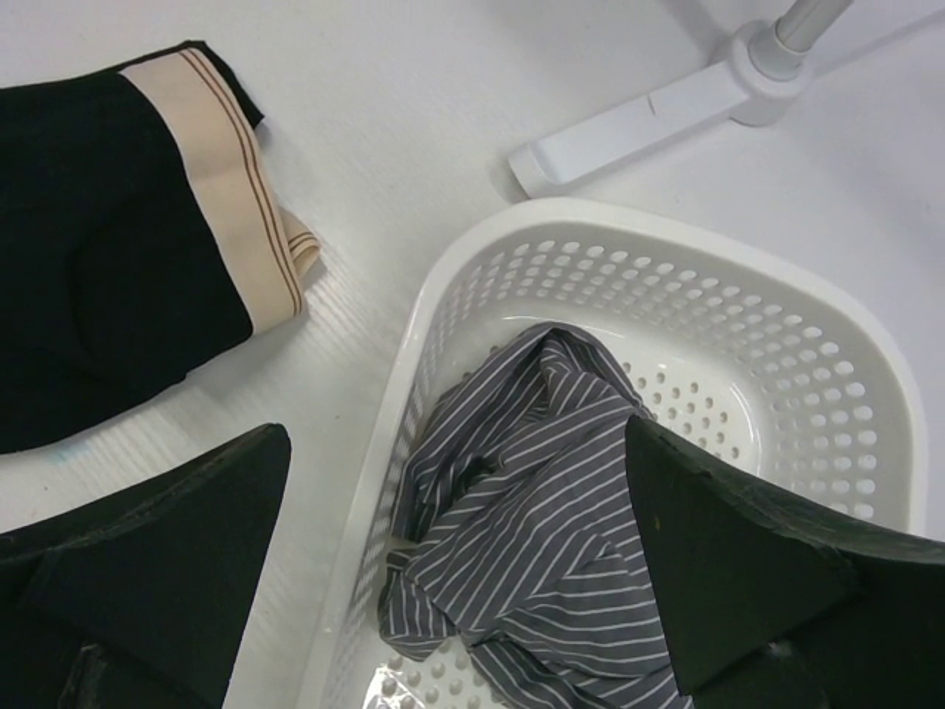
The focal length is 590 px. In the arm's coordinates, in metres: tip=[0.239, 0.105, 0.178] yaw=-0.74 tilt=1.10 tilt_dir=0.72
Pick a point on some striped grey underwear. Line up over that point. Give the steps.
Striped grey underwear: pixel (526, 564)
Going straight down, the gripper lands at: (412, 458)
Offset right in the image ≈ 0.042 m
Offset up in the image ≈ -0.044 m
Image right, in the arm's axes = (cos(yaw), sin(yaw)) = (cos(-0.74), sin(-0.74)) = (0.738, -0.674)
Image up, in the arm's axes = (-sin(yaw), cos(yaw)) = (0.674, 0.738)
Move = offset right × image right + offset up × image up = 0.042 × (0.738, -0.674) + (-0.044) × (0.674, 0.738) = (0.001, -0.061) m
Goal = tip + move = (0.239, 0.105) + (0.001, -0.061) = (0.240, 0.044) m
Distance to move = √(0.001² + (-0.061)²) = 0.061 m
Lined up to begin with (within 0.02 m)? 0.061 ≥ 0.02, so no
